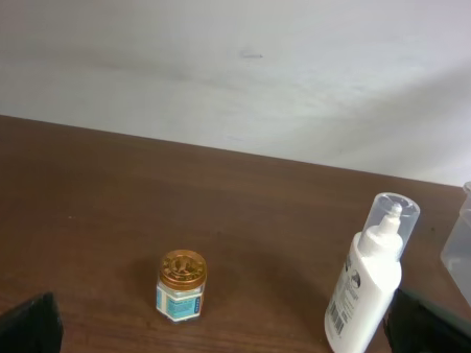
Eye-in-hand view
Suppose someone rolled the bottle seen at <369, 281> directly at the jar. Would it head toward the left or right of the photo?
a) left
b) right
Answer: a
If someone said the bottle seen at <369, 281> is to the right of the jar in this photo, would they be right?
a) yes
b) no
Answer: a
